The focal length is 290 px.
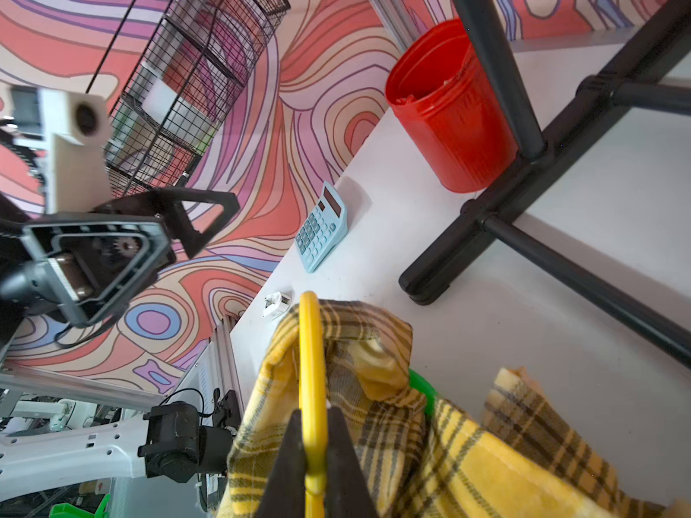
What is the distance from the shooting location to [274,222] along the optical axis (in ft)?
2.245

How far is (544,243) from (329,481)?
1.106 feet

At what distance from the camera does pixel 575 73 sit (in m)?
0.384

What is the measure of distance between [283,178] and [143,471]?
0.539 m

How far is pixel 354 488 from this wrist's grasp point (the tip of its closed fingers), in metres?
0.033

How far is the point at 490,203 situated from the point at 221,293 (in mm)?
607

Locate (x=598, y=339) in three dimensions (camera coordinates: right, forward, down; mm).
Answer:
(209, 263, 63)

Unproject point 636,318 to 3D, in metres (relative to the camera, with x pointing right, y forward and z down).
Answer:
(0.208, 0.229, 0.040)

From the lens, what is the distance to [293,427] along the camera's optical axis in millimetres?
80

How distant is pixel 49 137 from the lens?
0.179m

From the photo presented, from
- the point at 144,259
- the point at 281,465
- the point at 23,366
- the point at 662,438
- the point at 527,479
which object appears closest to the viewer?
the point at 281,465

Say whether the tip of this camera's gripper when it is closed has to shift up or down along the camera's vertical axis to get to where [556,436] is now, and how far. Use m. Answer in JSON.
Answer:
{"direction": "down", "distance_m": 0.032}

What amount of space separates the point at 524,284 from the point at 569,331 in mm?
55

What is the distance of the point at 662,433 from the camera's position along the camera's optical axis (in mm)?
222

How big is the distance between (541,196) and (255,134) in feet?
1.641

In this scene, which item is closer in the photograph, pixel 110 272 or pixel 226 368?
pixel 110 272

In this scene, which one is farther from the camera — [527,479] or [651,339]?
[651,339]

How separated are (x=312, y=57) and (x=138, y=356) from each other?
74.8cm

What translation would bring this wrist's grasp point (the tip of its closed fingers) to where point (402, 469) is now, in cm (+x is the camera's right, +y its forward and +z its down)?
(3.8, 6.4, 5.5)

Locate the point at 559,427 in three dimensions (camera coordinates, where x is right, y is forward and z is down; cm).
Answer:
(10.7, 15.7, 7.9)

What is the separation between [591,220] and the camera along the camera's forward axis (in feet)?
0.998

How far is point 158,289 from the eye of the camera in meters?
0.622

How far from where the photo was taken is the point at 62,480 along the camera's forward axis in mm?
339

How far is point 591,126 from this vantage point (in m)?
0.322

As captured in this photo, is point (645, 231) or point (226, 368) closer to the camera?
point (645, 231)

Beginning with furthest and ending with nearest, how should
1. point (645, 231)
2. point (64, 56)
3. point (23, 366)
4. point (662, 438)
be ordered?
point (23, 366) → point (64, 56) → point (645, 231) → point (662, 438)

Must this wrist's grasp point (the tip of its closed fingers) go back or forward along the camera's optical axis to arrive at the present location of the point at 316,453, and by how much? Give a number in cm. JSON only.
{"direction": "back", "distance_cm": 2.2}
